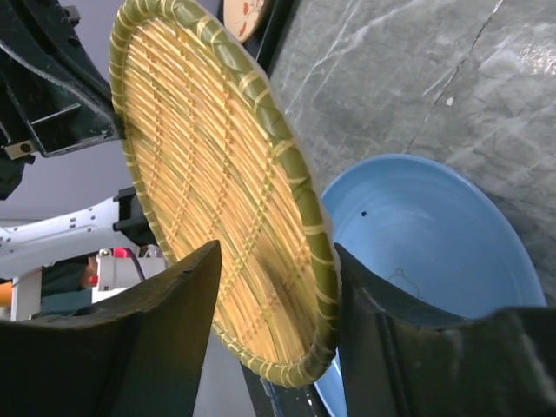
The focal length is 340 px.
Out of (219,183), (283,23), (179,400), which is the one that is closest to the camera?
(179,400)

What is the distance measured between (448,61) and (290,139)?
0.19 metres

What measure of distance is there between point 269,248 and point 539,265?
0.14m

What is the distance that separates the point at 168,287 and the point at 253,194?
0.05 m

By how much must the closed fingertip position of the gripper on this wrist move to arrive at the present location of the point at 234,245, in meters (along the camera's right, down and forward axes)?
(-0.019, 0.001, 0.020)

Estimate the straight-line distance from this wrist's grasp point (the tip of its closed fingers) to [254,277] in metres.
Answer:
0.02

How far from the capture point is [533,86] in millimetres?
176

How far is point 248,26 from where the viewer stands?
490 mm

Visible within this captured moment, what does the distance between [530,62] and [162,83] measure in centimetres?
18.8

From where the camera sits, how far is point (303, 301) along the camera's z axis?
0.13 meters

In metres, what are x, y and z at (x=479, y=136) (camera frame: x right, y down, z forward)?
(0.115, -0.041, 0.200)

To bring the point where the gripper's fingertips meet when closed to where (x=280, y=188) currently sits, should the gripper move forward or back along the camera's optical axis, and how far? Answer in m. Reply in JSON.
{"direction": "back", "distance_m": 0.036}

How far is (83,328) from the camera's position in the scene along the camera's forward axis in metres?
0.05

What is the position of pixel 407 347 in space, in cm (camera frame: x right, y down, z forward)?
(1.7, 2.0, 4.8)

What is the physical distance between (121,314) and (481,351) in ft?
0.21

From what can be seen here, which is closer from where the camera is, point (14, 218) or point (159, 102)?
point (159, 102)

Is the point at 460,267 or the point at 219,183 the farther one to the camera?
the point at 460,267

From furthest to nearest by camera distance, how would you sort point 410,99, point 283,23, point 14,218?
point 14,218 → point 283,23 → point 410,99

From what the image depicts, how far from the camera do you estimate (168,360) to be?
0.08 metres

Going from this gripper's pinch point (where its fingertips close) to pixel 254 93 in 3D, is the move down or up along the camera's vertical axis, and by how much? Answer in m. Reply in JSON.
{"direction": "up", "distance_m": 0.048}

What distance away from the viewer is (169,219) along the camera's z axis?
0.22 m

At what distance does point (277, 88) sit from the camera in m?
0.43

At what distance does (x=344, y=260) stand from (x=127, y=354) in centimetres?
7.5

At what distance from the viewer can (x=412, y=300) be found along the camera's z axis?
0.08m

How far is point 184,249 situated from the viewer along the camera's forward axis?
0.22 meters

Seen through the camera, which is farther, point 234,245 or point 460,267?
point 460,267

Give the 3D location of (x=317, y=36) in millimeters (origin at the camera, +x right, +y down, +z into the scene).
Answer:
(35, -178, 356)
